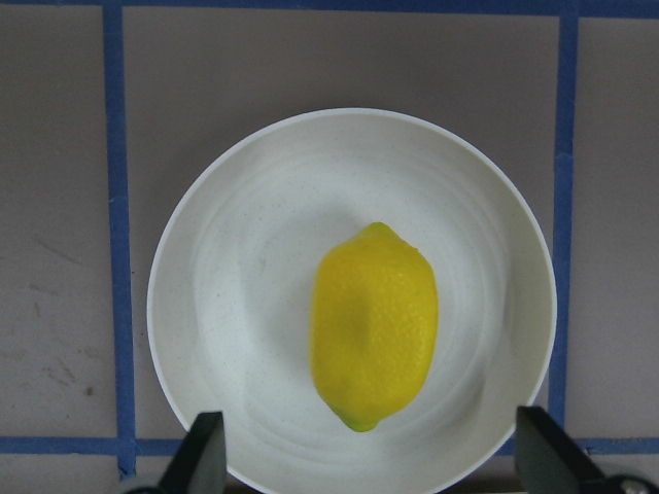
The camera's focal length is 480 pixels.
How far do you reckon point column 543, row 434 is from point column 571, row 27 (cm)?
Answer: About 21.2 centimeters.
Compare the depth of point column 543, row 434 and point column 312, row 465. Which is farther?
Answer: Point column 312, row 465.
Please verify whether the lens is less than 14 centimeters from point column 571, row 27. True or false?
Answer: False.
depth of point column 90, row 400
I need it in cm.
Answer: About 25.9 centimeters.
